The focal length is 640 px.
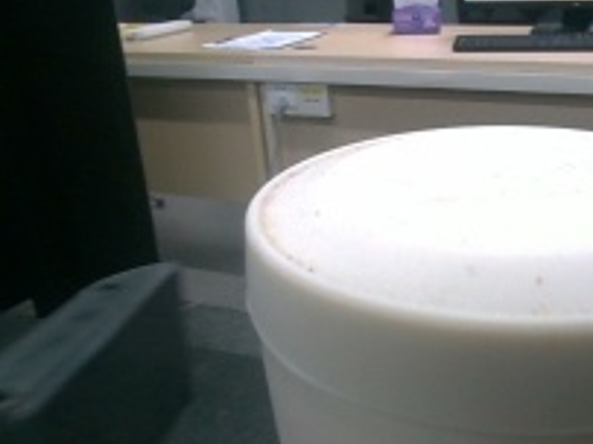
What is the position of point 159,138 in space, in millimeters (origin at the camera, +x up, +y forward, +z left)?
(237, 1926, 383)

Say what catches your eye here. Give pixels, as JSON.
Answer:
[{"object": "white lid", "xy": [521, 293]}]

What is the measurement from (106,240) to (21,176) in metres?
0.227

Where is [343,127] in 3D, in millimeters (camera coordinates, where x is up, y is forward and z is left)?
(242, 1641, -124)

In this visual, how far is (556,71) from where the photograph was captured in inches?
51.22

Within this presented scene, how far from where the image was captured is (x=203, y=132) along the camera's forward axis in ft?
6.054

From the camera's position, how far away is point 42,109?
1.522 metres

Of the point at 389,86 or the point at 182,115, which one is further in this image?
the point at 182,115

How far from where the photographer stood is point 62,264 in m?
1.670

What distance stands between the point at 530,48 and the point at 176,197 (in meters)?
1.112

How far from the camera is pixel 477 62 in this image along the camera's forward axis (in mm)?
1396

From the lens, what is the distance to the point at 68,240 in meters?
1.665

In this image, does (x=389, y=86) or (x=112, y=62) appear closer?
(x=112, y=62)

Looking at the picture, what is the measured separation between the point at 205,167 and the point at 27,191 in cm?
48.8

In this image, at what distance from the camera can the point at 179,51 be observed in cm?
177.1

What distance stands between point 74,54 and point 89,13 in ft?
0.334

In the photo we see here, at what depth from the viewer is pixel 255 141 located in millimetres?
1770

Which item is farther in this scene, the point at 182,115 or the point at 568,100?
the point at 182,115
